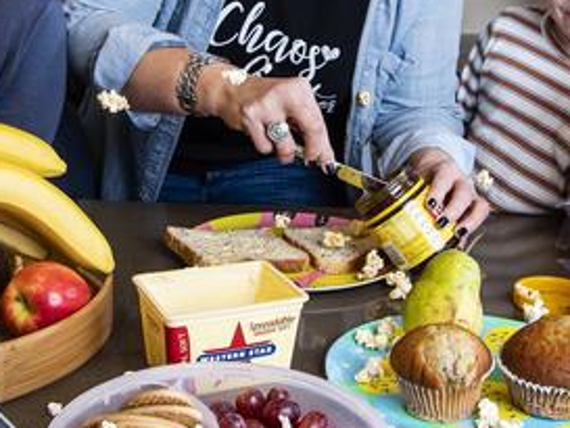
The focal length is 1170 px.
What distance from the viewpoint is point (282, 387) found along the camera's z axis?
1080 mm

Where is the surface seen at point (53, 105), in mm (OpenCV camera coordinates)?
(-371, -174, 1854)

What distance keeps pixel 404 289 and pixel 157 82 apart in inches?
21.1

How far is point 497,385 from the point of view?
1242mm

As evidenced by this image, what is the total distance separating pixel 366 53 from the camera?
2057 millimetres

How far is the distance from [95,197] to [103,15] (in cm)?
44

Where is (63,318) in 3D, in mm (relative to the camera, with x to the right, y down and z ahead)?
(-235, 111, 1238)

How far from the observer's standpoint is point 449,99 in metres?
2.14

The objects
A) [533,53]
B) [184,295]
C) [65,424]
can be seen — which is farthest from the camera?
[533,53]

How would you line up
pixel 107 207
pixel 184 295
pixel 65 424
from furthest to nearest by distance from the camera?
1. pixel 107 207
2. pixel 184 295
3. pixel 65 424

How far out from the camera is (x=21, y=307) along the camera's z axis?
1.24 m

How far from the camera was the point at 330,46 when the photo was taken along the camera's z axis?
6.72 ft

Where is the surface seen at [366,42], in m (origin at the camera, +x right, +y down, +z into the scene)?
(0.14, -0.30, 2.05)

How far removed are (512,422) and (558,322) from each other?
117mm

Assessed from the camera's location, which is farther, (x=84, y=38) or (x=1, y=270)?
(x=84, y=38)

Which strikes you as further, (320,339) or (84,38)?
(84,38)

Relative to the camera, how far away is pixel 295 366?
1291 mm

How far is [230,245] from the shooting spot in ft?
5.19

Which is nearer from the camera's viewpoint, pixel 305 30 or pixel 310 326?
pixel 310 326

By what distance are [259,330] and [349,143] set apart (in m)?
0.94

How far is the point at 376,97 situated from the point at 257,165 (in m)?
0.24

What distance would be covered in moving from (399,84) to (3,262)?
3.20ft

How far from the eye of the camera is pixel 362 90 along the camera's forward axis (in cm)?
206
